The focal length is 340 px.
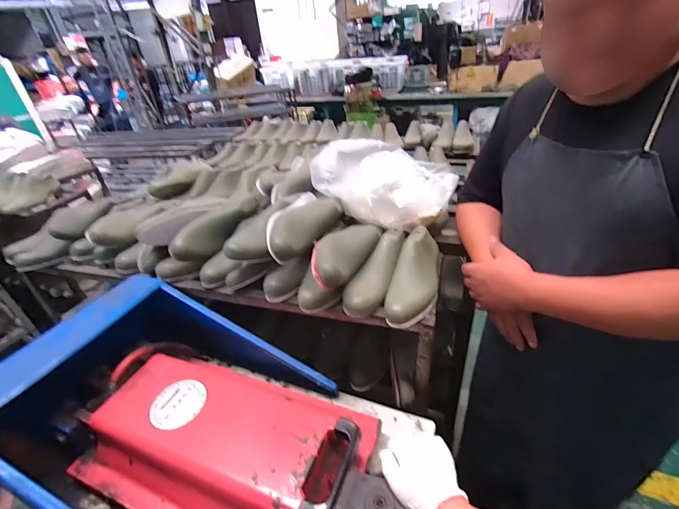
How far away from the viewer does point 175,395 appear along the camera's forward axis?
63.2 centimetres

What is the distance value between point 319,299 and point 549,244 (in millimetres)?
432

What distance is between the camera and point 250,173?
1.135m

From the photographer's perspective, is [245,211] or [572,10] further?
[245,211]

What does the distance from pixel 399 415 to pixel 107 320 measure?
0.641 metres

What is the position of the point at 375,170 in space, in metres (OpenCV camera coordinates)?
(0.083, -0.193, 0.771)

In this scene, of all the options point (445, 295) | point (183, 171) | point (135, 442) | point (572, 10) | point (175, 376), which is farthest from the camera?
point (183, 171)

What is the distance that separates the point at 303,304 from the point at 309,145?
0.958m

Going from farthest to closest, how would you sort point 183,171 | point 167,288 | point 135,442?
point 183,171 > point 167,288 > point 135,442

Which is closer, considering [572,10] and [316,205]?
[572,10]

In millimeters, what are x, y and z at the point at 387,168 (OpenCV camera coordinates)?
(111, -200, 779)

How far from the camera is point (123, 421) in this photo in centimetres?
59.8

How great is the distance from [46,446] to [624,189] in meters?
1.060

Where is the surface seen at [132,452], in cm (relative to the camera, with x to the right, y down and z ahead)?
(-36.0, 34.4, 59.6)

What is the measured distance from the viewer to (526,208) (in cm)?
63.1

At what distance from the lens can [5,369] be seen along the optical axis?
631 millimetres

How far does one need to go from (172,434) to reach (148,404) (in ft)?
0.288

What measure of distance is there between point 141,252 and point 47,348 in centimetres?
26.0

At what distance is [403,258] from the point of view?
28.05 inches

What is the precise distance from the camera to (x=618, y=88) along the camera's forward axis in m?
0.501

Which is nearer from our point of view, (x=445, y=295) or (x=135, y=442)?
(x=135, y=442)

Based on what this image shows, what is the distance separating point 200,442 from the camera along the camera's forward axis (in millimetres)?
564

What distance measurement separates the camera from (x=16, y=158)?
191.5 cm
